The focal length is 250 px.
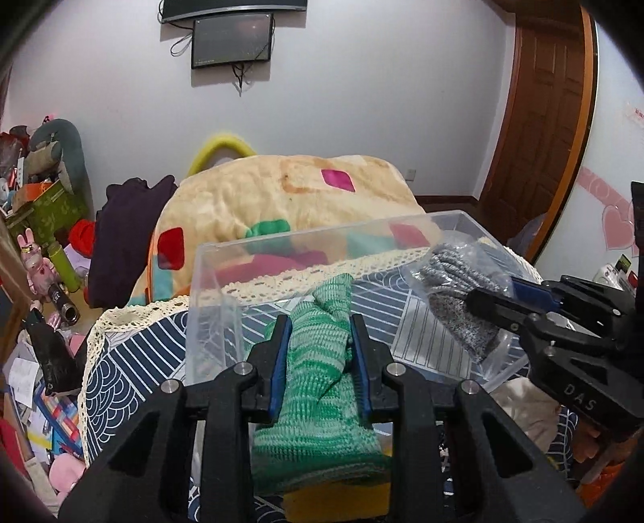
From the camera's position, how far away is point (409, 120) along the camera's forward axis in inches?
54.95

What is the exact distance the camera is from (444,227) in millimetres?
235

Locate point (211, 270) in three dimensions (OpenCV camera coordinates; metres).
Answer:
(-0.087, 0.008, 0.179)

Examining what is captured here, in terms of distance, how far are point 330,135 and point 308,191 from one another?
0.973m

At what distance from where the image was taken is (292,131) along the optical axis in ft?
4.144

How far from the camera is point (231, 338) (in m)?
0.186

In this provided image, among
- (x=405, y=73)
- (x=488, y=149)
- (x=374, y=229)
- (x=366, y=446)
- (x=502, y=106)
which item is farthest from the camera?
(x=488, y=149)

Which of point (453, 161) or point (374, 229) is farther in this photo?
point (453, 161)

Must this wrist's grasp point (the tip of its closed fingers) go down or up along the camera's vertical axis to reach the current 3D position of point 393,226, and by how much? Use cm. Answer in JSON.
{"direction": "up", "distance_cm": 6.5}

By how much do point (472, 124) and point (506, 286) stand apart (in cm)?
209.7

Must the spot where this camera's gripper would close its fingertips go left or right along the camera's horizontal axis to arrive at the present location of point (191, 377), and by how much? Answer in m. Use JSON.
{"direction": "left", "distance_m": 0.062}

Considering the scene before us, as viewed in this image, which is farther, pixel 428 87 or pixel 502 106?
pixel 502 106

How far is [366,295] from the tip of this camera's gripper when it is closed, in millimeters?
113

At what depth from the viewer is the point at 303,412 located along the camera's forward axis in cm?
7.0

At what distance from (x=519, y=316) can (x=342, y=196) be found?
525mm

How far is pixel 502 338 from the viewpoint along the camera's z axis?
13.1 cm

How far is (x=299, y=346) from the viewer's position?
0.097 meters

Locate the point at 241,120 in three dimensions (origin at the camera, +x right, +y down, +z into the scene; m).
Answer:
(-0.436, -0.750, 1.127)

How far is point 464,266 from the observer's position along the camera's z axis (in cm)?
14.4

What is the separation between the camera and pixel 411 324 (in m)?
0.207

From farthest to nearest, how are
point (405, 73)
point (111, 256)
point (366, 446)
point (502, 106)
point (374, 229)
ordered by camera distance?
1. point (502, 106)
2. point (405, 73)
3. point (111, 256)
4. point (374, 229)
5. point (366, 446)

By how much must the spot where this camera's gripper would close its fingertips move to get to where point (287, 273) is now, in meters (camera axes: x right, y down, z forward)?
(-0.030, -0.023, 0.084)

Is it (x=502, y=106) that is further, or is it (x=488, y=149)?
(x=488, y=149)

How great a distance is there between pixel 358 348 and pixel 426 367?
121 mm

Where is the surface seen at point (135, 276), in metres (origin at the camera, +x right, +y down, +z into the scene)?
(-0.414, 0.037, 0.431)

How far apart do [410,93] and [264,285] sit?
1.640 metres

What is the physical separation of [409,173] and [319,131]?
2.571 feet
